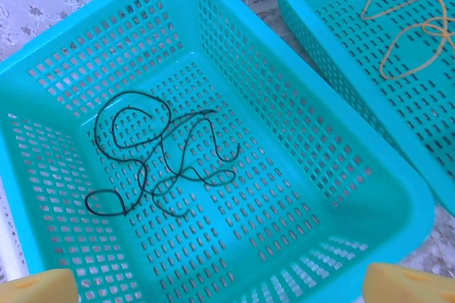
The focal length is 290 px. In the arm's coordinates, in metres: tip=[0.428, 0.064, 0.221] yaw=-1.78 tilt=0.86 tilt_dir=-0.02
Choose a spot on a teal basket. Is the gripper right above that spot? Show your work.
Teal basket: pixel (271, 251)
Where the gripper would land: (262, 286)
Error right in the image ≈ 0.008 m
Error up in the image ≈ 0.032 m
Image right, in the arm's axes = (cos(yaw), sin(yaw)) = (cos(-1.78), sin(-1.78)) = (-0.208, -0.978)
Image up, in the arm's axes = (-sin(yaw), cos(yaw)) = (0.978, -0.208)
Move = error right × image right + error up × image up = 0.008 × (-0.208, -0.978) + 0.032 × (0.978, -0.208) = (0.030, -0.014) m
Goal = tip + move = (0.428, 0.064) + (0.030, -0.014) = (0.458, 0.050) m
Distance to move = √(0.030² + (-0.014)²) = 0.033 m
Lined up (within 0.02 m)? 0.033 ≥ 0.02, so no
